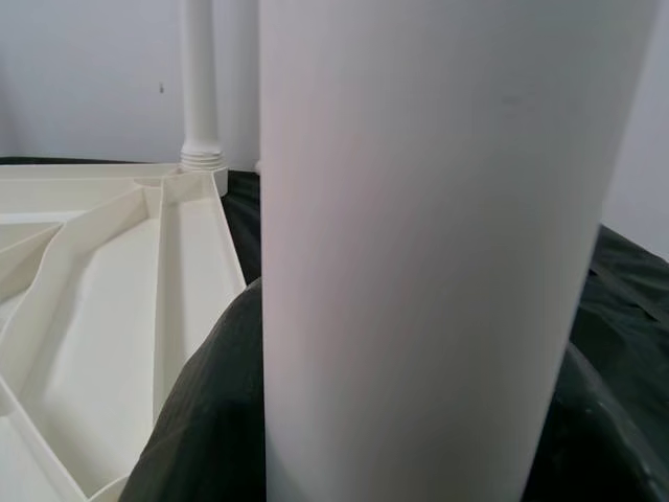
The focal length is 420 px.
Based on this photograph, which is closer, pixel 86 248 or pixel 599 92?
pixel 599 92

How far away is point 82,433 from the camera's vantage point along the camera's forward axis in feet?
0.581

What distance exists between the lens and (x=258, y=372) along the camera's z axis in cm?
6.0

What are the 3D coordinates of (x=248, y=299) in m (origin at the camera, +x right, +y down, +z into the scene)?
(-0.014, 0.009, 0.072)

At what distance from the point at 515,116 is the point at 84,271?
0.325m

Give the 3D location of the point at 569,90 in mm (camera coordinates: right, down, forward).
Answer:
(27, -17, 47)

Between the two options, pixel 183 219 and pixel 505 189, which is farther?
pixel 183 219

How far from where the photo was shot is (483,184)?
0.050 m

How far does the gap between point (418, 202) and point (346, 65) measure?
1.8cm

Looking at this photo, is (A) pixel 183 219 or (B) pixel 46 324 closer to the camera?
(B) pixel 46 324

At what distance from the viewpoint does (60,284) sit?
27.8 cm

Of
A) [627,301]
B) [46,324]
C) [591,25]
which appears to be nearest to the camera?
[591,25]

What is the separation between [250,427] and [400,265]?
1.18 inches

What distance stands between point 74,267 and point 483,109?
32.8cm

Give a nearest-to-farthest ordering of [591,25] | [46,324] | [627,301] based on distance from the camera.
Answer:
1. [591,25]
2. [46,324]
3. [627,301]

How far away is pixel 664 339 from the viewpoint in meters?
0.296

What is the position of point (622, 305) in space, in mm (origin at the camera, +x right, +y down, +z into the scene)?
(231, 48, 335)

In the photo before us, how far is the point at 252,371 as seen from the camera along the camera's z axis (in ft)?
0.197

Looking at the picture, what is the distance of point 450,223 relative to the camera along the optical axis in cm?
5.2

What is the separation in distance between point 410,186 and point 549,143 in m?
0.017

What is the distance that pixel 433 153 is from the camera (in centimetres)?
5.0

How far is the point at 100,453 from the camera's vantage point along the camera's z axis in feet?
0.551

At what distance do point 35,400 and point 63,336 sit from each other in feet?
0.173
